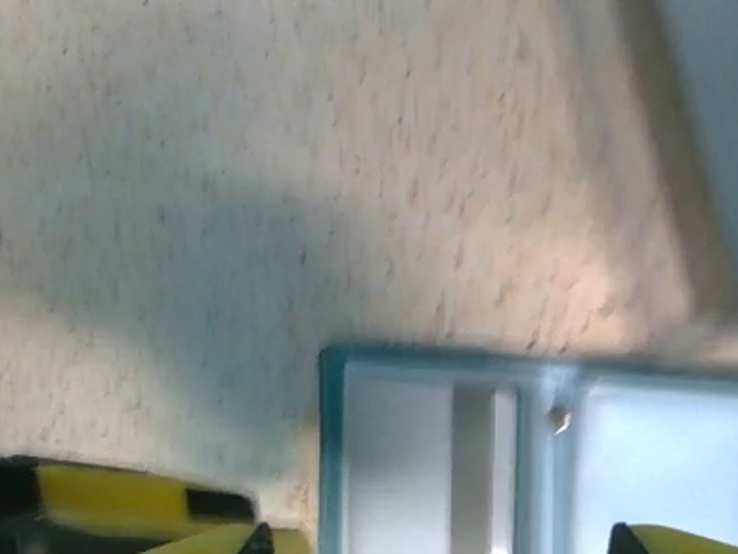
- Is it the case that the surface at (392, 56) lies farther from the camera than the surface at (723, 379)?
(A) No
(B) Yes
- (B)
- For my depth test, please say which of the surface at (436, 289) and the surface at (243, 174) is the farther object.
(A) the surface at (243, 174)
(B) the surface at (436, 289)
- (A)
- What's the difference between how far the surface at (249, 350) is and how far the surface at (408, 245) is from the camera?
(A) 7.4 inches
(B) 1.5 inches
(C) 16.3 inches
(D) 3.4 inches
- (B)
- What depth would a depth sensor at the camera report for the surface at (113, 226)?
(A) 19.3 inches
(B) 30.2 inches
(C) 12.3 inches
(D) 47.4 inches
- (C)
